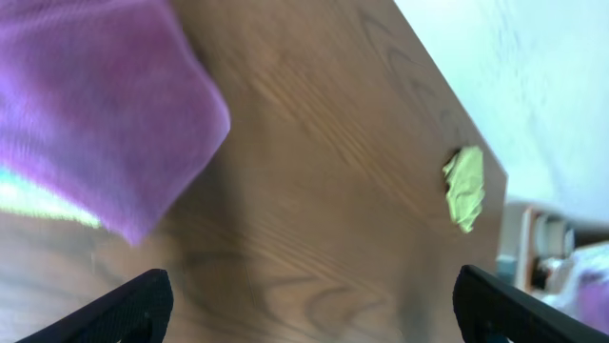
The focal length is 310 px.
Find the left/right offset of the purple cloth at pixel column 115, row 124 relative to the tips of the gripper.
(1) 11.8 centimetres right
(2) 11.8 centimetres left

(2) 11.8 centimetres left

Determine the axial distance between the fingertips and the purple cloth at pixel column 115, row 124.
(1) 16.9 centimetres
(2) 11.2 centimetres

(2) 11.2 centimetres

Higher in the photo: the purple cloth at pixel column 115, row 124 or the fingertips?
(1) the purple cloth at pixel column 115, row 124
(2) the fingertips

(1) the purple cloth at pixel column 115, row 124

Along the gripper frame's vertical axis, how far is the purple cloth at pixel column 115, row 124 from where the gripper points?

1.5 centimetres up

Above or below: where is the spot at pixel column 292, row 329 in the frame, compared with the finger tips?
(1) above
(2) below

(2) below

